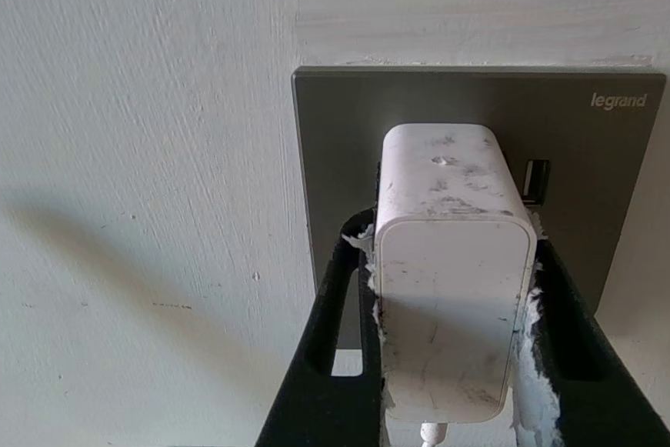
From the camera's view, which side of the dark-grey wall socket should you push, left or right, to slide it away from the white adapter?

left

For a viewer looking at a mirror reflection of this photo, which item sits on the left-hand side, the dark-grey wall socket or the white adapter?

the dark-grey wall socket

